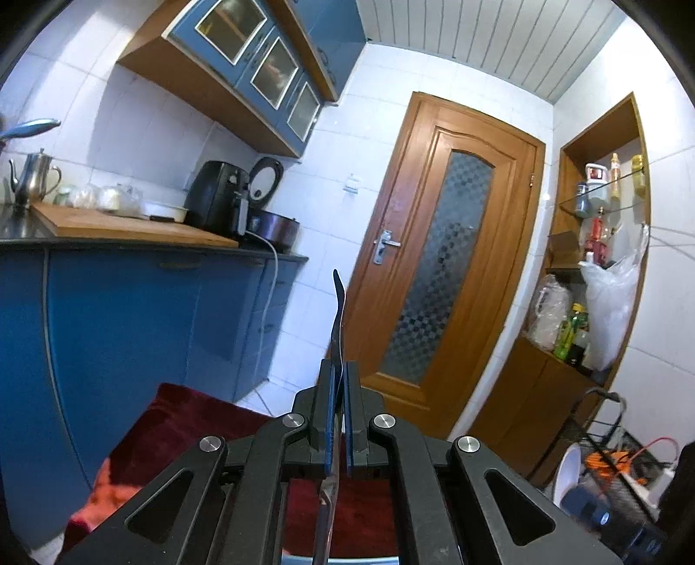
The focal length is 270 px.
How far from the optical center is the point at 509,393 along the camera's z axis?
38.45 inches

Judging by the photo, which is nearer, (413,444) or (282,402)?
(413,444)

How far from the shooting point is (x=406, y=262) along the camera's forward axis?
131.6cm

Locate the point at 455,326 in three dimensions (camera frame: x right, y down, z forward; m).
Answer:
(0.591, 0.149, 1.305)

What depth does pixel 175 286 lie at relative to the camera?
1.953ft

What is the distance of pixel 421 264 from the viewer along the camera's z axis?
1.307 meters

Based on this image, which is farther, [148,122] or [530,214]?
[530,214]

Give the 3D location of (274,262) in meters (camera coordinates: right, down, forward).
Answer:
(-0.286, -0.150, 1.116)

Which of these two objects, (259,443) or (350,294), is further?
(350,294)

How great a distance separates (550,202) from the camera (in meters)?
1.068

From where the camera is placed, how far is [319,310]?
145.4 centimetres

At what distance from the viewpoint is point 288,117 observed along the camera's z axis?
105.7 cm

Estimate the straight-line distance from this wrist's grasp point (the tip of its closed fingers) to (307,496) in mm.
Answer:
247

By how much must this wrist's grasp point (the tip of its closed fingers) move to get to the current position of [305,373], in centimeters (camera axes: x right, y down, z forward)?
(-21.0, 40.6, 138.4)

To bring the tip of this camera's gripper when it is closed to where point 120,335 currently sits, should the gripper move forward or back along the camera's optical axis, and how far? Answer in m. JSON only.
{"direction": "forward", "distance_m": 0.313}

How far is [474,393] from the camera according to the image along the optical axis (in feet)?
4.298

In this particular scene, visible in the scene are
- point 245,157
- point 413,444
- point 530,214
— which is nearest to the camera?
point 413,444

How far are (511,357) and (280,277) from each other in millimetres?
1193

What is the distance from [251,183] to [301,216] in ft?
1.118

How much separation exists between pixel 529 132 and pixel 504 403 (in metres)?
1.524

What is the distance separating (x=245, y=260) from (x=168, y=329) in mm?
377

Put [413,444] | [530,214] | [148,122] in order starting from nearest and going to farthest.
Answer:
[413,444] < [148,122] < [530,214]

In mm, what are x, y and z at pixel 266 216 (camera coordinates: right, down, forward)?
(-351, -379, 1186)

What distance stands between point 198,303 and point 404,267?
3.185ft

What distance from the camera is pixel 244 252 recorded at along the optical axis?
83.4 cm

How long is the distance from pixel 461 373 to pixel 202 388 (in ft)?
4.129

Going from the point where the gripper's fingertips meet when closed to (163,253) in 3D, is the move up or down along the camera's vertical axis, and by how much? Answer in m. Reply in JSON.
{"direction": "up", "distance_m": 0.137}
